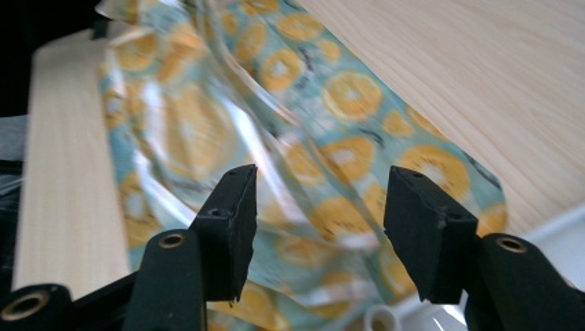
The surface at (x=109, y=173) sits 10.3 in from the camera.
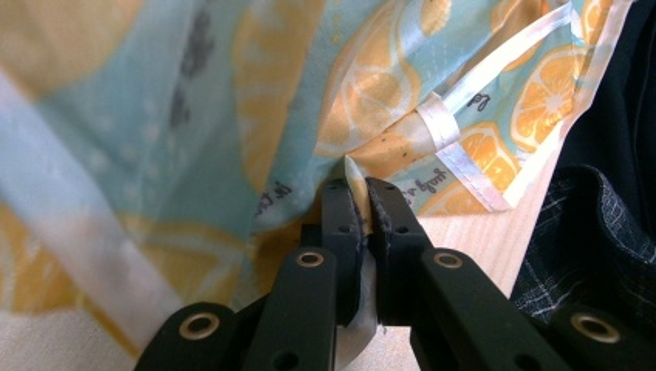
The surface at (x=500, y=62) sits 4.3 in from the camera.
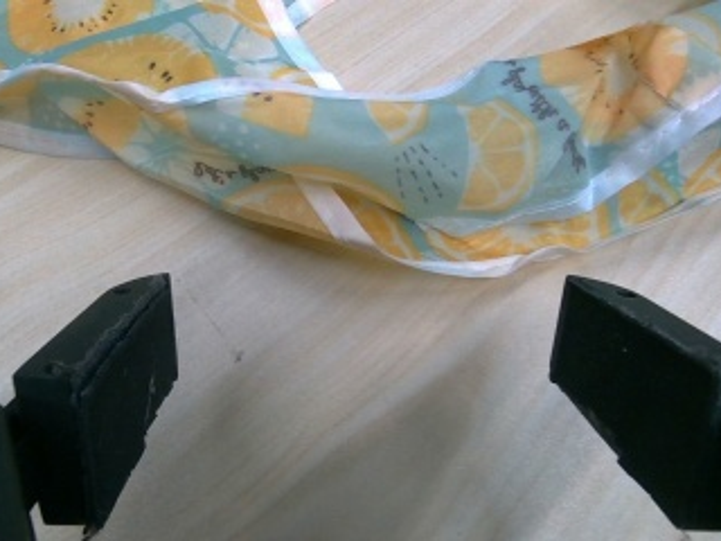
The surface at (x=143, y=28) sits 5.4 in from the camera.
